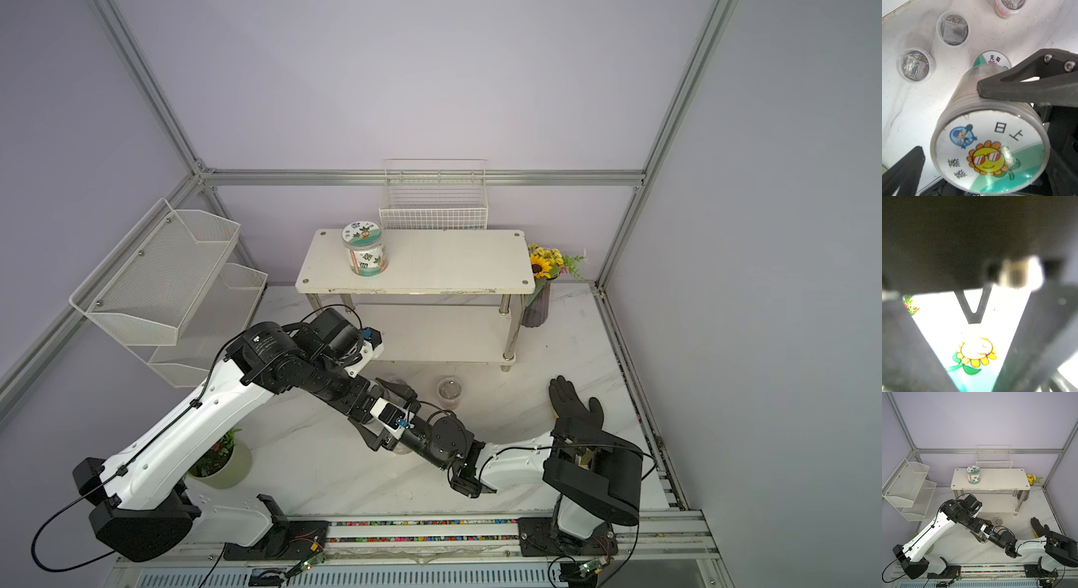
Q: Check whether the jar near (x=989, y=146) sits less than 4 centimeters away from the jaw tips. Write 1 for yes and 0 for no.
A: 1
